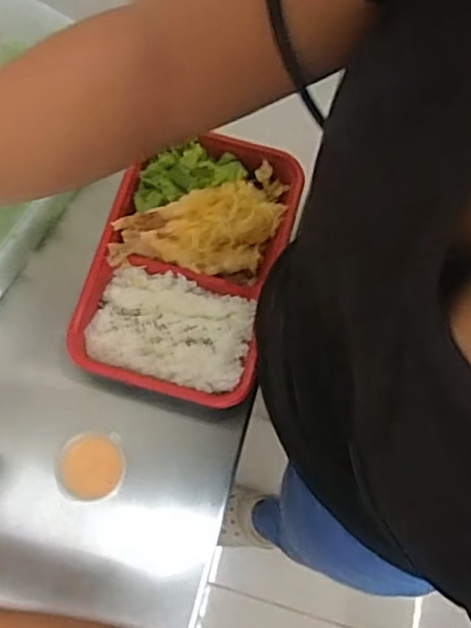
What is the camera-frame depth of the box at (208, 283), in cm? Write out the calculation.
Edges: (222, 135), (153, 394)
True size parallel to the image plane ≈ 21.3 cm
Size in the image = √((222 - 153)² + (394 - 135)²) = 268 px
Focal length ≈ 660 px
Depth = focal length × true size / size in the image = 660 × 21.3 / 268 = 52.5 cm
